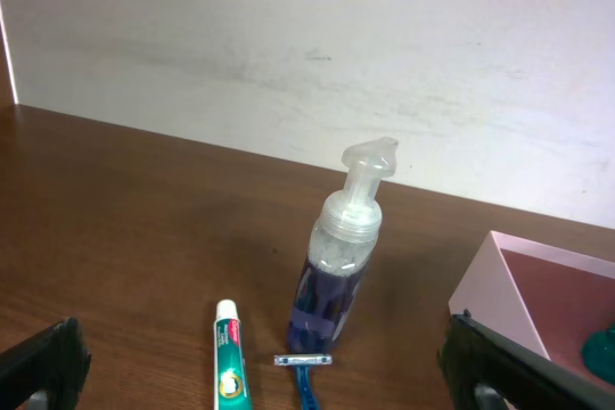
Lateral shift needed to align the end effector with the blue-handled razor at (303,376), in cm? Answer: 2.8 cm to the right
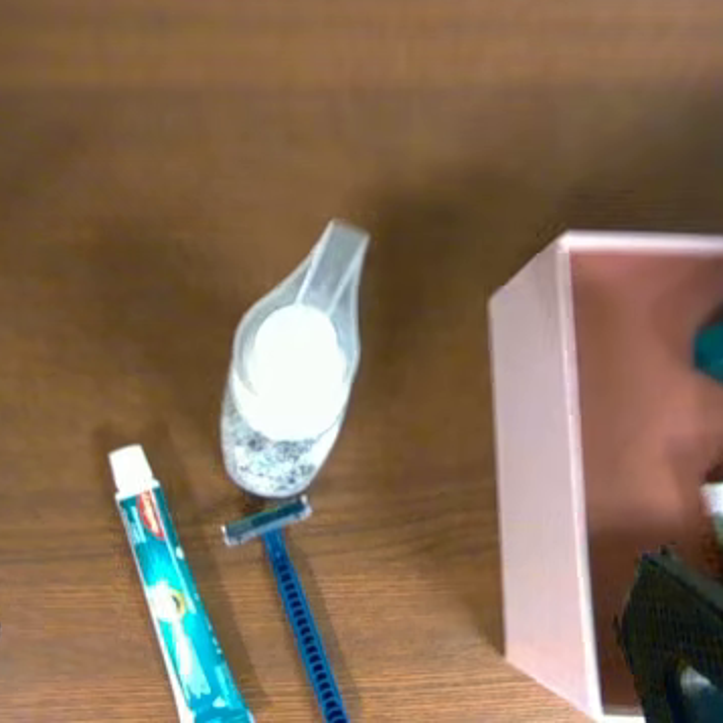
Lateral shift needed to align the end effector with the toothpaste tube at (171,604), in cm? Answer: 6.7 cm to the left
